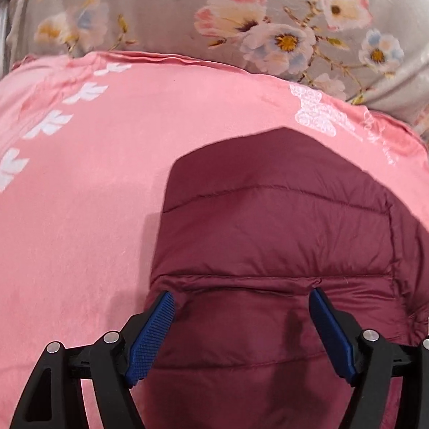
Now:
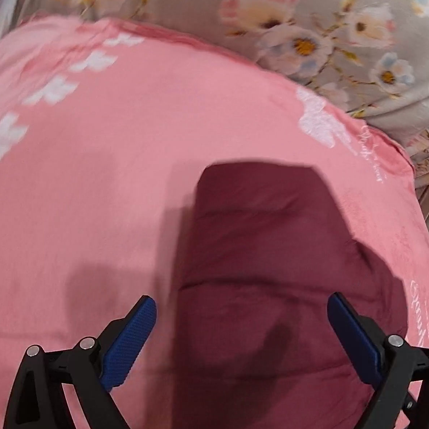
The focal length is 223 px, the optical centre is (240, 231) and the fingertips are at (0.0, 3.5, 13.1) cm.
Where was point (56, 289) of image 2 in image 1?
[49, 297]
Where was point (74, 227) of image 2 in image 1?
[67, 240]
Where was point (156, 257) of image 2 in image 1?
[140, 258]
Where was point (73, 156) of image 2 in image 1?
[69, 178]
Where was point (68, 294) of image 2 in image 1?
[60, 301]
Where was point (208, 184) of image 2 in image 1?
[174, 177]
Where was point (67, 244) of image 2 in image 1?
[60, 255]
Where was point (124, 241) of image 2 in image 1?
[111, 248]
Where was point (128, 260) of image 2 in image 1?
[115, 264]
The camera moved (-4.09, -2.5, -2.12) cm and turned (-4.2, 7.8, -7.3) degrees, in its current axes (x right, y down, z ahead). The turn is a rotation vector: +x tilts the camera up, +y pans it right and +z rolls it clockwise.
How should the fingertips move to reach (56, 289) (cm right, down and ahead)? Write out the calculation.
In image 1: (49, 297)
Lens distortion: too large to triangulate
Depth by eye ≈ 14.8 cm
Right of the camera ≈ -17.0 cm
Down from the camera ≈ 5.4 cm
From the fingertips = (right, down, depth) - fingertips = (-17.0, 5.4, 14.8) - (0.0, 3.5, 13.1) = (-17.0, 1.9, 1.7) cm
Would the fingertips close on that exact spot? no
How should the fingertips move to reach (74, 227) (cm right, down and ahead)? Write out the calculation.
In image 1: (67, 240)
Lens distortion: too large to triangulate
Depth by eye ≈ 18.1 cm
Right of the camera ≈ -16.9 cm
Down from the camera ≈ -0.4 cm
From the fingertips = (right, down, depth) - fingertips = (-16.9, -0.4, 18.1) - (0.0, 3.5, 13.1) = (-16.9, -3.9, 5.0) cm
Would the fingertips close on that exact spot? no
